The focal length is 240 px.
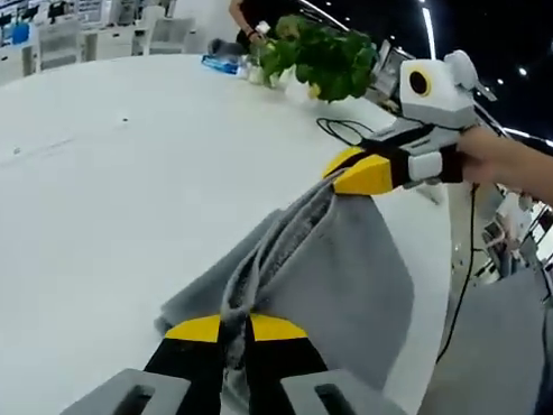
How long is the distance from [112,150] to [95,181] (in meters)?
0.07

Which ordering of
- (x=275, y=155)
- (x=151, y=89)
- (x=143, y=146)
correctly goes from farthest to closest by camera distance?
1. (x=151, y=89)
2. (x=275, y=155)
3. (x=143, y=146)

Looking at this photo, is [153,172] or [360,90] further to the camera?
[360,90]

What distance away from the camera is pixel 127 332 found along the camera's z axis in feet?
0.44

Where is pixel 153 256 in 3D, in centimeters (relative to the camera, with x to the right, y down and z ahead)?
(-11.1, 4.5, 19.1)

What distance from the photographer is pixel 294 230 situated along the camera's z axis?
15.7cm

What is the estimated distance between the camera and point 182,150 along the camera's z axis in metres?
0.32

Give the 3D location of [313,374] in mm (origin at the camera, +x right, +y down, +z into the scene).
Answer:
(13, 52, 61)

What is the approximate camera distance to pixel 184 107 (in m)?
0.43

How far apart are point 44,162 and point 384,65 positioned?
6.53 m

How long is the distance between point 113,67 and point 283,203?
0.71 m

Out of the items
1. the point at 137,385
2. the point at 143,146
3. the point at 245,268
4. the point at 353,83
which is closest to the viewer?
the point at 137,385

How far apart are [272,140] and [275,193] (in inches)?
6.24

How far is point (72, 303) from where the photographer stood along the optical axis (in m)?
0.13

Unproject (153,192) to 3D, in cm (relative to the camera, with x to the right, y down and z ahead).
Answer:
(-13.9, -1.7, 24.3)

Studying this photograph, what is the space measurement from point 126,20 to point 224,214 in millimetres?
3427

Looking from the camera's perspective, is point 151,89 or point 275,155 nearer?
point 275,155

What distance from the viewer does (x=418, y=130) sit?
8.06 inches

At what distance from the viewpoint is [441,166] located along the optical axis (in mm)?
170

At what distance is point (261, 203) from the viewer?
0.971 ft

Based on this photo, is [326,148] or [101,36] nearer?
[326,148]

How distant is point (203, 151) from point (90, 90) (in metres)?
0.38

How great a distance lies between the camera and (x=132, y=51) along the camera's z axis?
1760 millimetres
